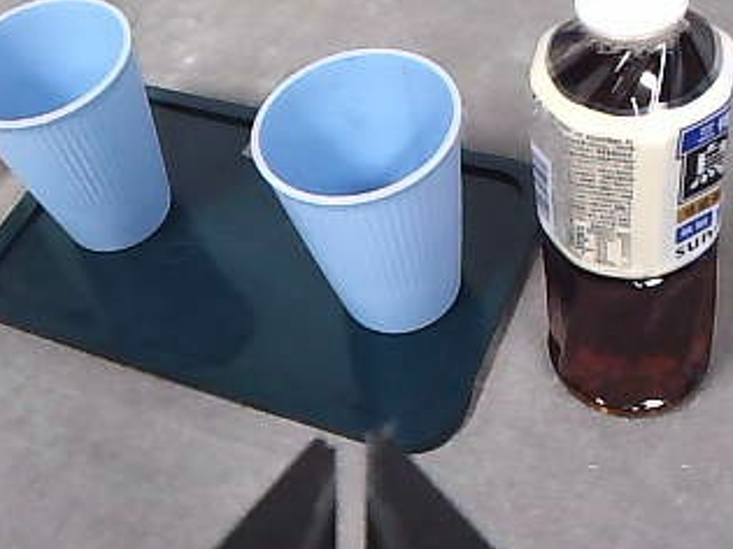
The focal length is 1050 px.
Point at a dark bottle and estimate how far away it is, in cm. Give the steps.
Position in the image: (631, 180)
Edges: (531, 168), (727, 168)
Apparent span = 727 - 531 = 196 px
Real span ~ 6.0 cm
Distance from the camera = focal length * real span / apparent span = 1050 * 6.0 / 196 = 32.1 cm
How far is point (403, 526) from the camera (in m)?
0.097
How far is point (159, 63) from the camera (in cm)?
61.3
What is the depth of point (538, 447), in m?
0.424
